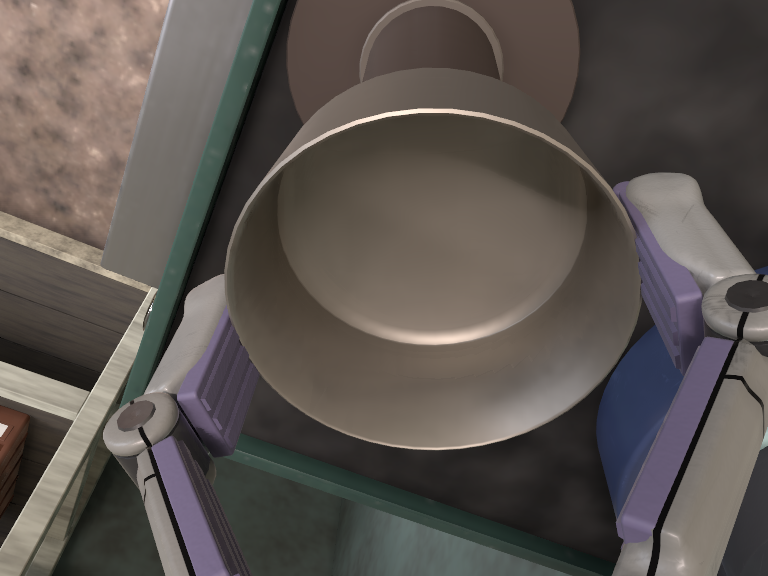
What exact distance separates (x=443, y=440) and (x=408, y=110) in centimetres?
7.1

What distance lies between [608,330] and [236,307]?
0.225 feet

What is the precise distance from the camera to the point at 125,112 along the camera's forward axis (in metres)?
1.27

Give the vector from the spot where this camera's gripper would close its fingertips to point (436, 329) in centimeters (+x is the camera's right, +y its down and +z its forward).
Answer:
(0.4, 1.0, 3.5)

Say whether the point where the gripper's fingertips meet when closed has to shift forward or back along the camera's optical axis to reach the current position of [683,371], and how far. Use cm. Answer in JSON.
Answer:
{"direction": "back", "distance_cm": 2.7}

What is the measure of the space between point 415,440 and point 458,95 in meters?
0.07

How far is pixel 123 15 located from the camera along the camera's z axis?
46.17 inches

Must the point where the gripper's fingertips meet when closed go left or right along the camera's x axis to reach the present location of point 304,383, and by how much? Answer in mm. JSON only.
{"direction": "left", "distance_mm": 25}

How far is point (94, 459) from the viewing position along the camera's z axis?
1.50 meters

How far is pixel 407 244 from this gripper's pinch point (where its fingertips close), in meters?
0.02

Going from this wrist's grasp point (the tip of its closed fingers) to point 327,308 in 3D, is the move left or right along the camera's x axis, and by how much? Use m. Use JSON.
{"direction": "left", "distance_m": 0.022}

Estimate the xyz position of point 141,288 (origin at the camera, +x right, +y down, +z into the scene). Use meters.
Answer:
(-0.491, 0.001, 1.420)

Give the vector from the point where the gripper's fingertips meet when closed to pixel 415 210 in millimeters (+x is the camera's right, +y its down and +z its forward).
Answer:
(-2, -16, 17)

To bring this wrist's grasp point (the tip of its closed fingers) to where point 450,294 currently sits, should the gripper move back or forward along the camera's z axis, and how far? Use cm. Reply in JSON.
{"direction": "forward", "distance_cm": 2.9}

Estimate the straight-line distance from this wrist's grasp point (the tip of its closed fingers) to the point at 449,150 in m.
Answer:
0.03

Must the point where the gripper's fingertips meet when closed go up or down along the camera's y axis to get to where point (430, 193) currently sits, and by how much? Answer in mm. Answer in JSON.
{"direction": "up", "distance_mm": 19}

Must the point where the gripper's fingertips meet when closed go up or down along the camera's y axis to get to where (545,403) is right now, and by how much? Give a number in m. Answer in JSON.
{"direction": "down", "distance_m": 0.023}

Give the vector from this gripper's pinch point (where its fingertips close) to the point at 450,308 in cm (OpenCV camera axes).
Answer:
(0.7, 0.5, 3.1)

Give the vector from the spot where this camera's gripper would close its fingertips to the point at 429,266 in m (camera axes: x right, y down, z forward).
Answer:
(0.001, -0.004, 0.025)

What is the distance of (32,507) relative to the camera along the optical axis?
0.98 metres
